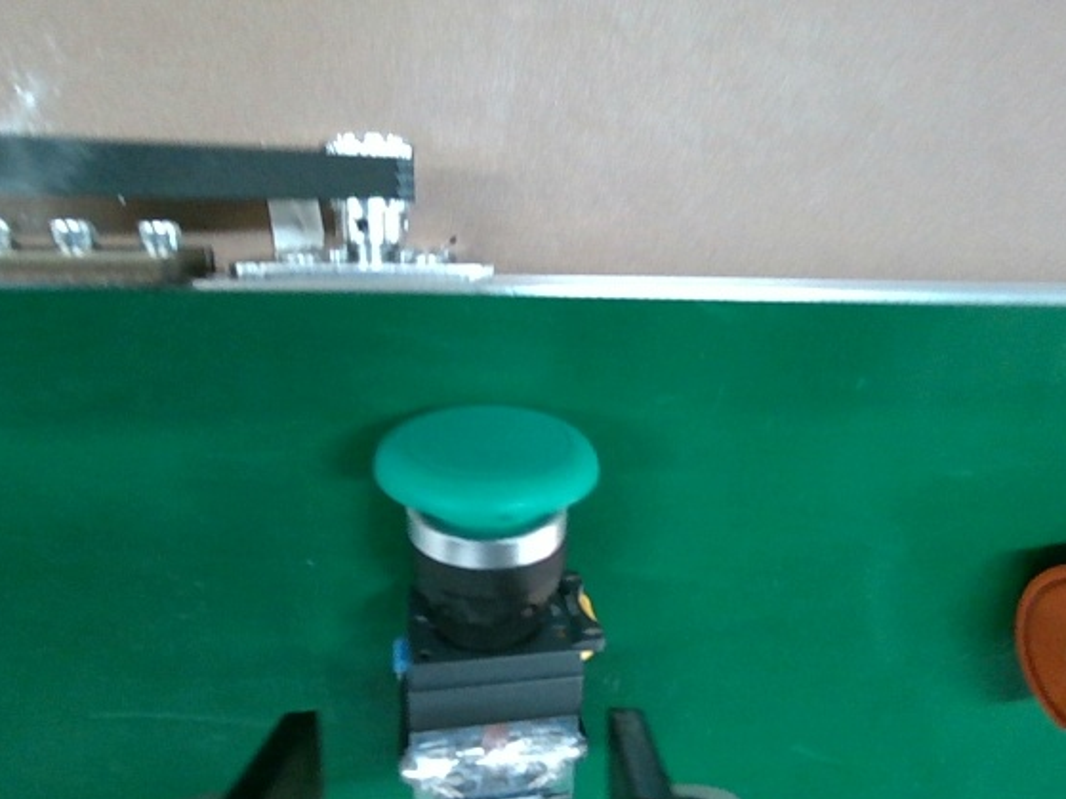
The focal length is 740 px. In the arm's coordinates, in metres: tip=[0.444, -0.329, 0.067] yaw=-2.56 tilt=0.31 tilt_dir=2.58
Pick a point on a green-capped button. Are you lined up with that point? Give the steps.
Green-capped button: at (481, 477)
Going straight down, the gripper lands at: (464, 745)
Error right in the image ≈ 0.004 m
Error up in the image ≈ 0.070 m
Image right, in the arm's axes = (cos(yaw), sin(yaw)) = (cos(-2.56), sin(-2.56)) = (-0.836, -0.549)
Image up, in the arm's axes = (-sin(yaw), cos(yaw)) = (0.549, -0.836)
Move = error right × image right + error up × image up = 0.004 × (-0.836, -0.549) + 0.070 × (0.549, -0.836) = (0.035, -0.061) m
New position = tip + move = (0.444, -0.329) + (0.035, -0.061) = (0.479, -0.390) m
Length of the move = √(0.035² + (-0.061)²) = 0.070 m
Lined up (within 0.02 m)? 0.070 ≥ 0.02, so no
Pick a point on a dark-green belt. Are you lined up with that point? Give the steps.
Dark-green belt: at (124, 477)
Going straight down, the gripper lands at: (464, 745)
Error right in the image ≈ -0.062 m
Error up in the image ≈ 0.066 m
Image right, in the arm's axes = (cos(yaw), sin(yaw)) = (cos(-2.56), sin(-2.56)) = (-0.836, -0.549)
Image up, in the arm's axes = (-sin(yaw), cos(yaw)) = (0.549, -0.836)
Move = error right × image right + error up × image up = -0.062 × (-0.836, -0.549) + 0.066 × (0.549, -0.836) = (0.088, -0.021) m
New position = tip + move = (0.444, -0.329) + (0.088, -0.021) = (0.532, -0.350) m
Length of the move = √(0.088² + (-0.021)²) = 0.090 m
Lined up (within 0.02 m)? 0.090 ≥ 0.02, so no
